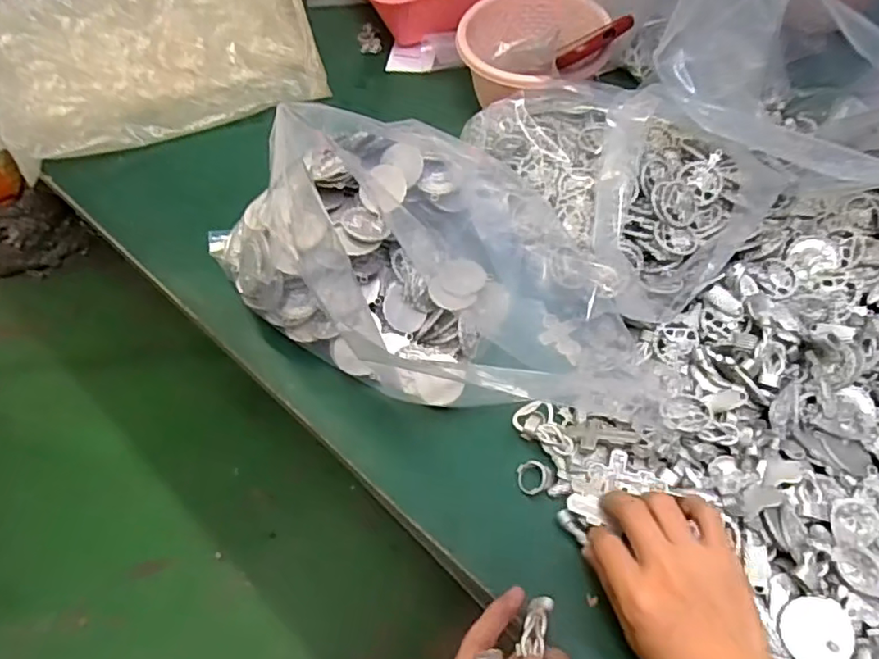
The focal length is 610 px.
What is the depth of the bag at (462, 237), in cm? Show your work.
Opposite edges: (261, 191), (655, 398)
True size ≈ 33.7 cm
Size in pixels = √((655 - 261)² + (398 - 191)²) = 445 px
Distance = focal length · true size / size in pixels = 610 · 33.7 / 445 = 46.2 cm
